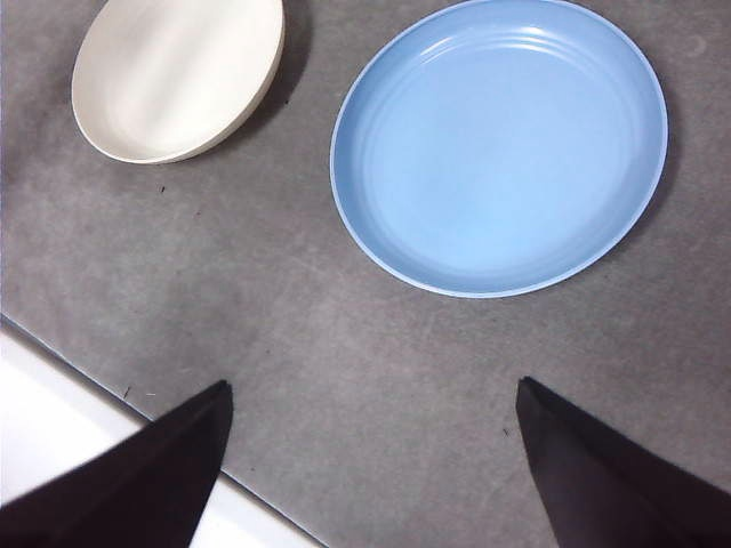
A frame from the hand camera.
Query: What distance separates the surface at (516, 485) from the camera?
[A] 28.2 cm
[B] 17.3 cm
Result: [A]
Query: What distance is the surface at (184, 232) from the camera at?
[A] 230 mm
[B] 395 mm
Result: [B]
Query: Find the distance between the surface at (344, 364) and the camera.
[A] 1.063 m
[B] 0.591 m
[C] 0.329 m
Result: [C]
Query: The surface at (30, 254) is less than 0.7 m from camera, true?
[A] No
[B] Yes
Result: [B]
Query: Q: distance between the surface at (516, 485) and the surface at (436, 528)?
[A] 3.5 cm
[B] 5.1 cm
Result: [B]
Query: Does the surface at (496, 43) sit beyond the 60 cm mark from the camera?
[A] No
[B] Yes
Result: [A]
